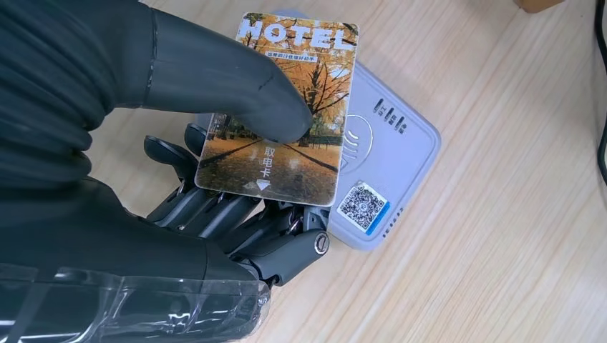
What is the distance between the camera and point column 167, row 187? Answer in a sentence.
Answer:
It's roughly 19.8 cm from the lens.
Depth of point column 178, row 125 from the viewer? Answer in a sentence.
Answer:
The depth is 19.8 cm.
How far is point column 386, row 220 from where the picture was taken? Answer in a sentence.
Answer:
It's 19.3 cm away.
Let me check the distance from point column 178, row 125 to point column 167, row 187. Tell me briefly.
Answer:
Approximately 4.1 cm.
